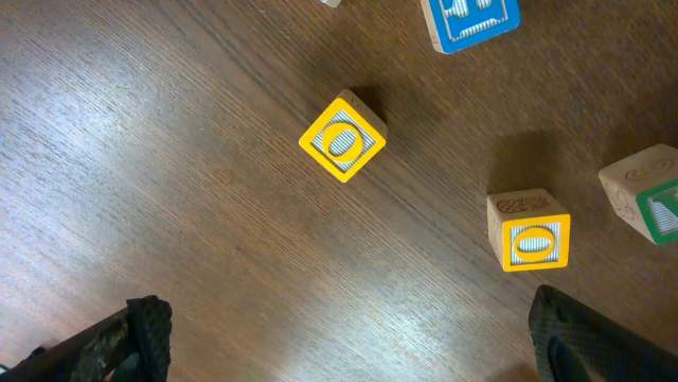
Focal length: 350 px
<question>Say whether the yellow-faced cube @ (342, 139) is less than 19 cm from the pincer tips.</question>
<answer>Yep.</answer>
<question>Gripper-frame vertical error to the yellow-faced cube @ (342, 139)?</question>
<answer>2.4 cm up.</answer>
